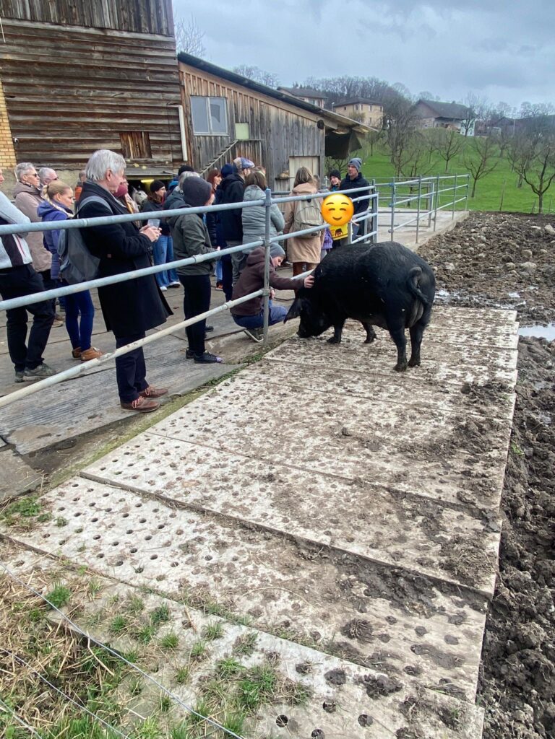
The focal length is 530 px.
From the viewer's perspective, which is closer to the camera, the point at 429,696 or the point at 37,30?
the point at 429,696

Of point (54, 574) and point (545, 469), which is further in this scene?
point (545, 469)

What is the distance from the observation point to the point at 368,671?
1.68 meters

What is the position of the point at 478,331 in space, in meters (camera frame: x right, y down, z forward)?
(1.98, -0.38, 5.25)

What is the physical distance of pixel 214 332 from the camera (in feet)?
18.4

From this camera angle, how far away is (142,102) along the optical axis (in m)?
12.2

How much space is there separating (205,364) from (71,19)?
10.2 metres

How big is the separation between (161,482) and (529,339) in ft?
15.3

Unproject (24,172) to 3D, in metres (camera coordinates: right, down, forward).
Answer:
(-2.43, -1.90, 5.10)

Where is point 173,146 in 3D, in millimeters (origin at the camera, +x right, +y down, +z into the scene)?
(-2526, -5431, 12922)

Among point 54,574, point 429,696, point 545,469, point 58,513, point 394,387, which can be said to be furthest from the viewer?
point 394,387

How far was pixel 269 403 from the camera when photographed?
3.66 metres

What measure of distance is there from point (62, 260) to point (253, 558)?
8.34ft

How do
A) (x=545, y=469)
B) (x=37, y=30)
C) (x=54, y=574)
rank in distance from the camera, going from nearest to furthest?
1. (x=54, y=574)
2. (x=545, y=469)
3. (x=37, y=30)

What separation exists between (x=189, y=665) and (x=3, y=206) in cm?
332

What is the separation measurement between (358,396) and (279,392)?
573 millimetres

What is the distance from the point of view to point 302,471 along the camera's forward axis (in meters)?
2.82

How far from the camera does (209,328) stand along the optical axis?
5.59 meters

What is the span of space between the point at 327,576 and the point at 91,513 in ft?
3.79

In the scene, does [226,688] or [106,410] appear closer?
[226,688]

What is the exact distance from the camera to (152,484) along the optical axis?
270 centimetres

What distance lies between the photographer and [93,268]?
322 cm

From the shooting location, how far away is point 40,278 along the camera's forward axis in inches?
166
